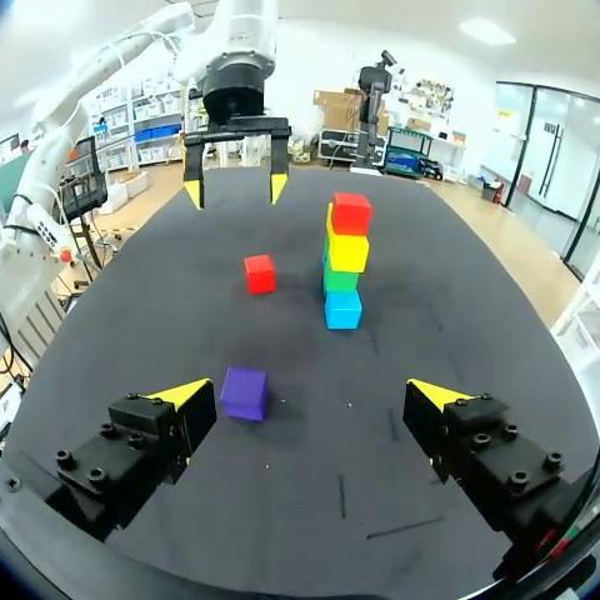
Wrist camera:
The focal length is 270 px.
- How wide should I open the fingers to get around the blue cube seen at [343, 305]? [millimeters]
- 35 millimetres
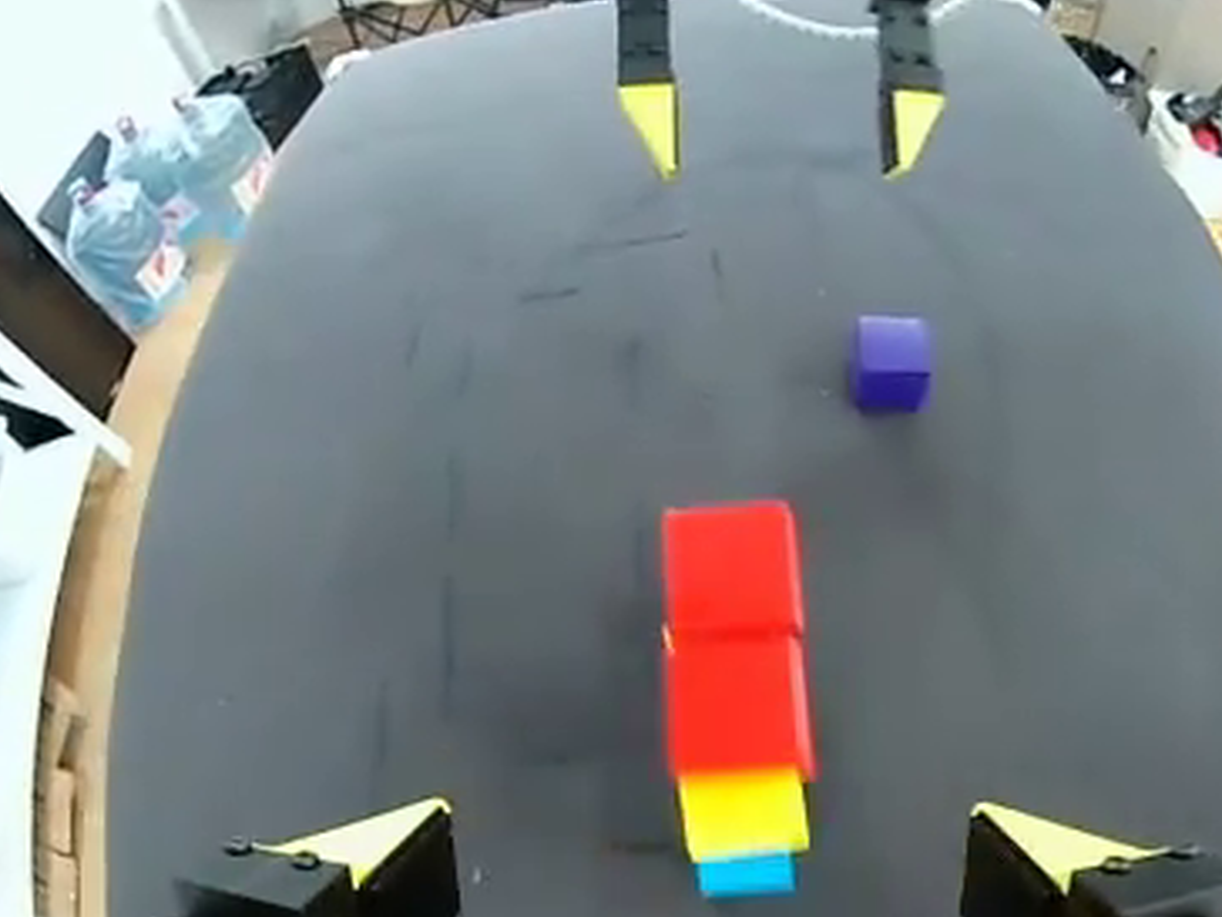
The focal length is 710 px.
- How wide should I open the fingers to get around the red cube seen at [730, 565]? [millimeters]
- 30 millimetres
